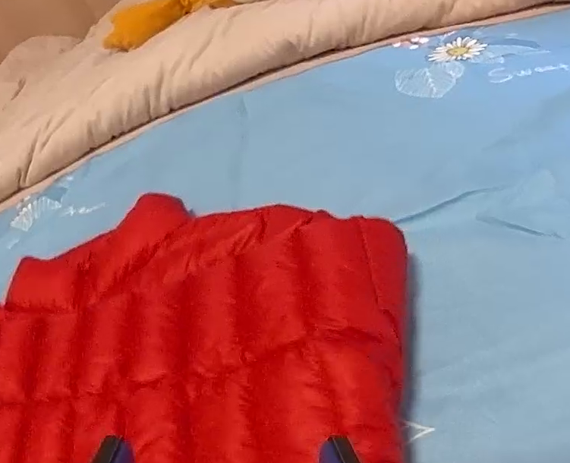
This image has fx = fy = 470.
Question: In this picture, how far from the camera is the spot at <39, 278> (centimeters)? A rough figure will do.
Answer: Estimated at 37 centimeters.

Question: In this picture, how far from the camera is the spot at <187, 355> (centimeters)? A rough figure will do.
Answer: Estimated at 24 centimeters.

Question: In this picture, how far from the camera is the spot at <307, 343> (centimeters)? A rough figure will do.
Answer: Estimated at 21 centimeters.

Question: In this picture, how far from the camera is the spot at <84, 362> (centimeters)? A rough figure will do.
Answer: Estimated at 26 centimeters.

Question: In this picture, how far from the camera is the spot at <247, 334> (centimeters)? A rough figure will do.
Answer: Estimated at 23 centimeters.

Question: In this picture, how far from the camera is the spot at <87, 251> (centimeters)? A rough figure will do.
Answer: Estimated at 37 centimeters.

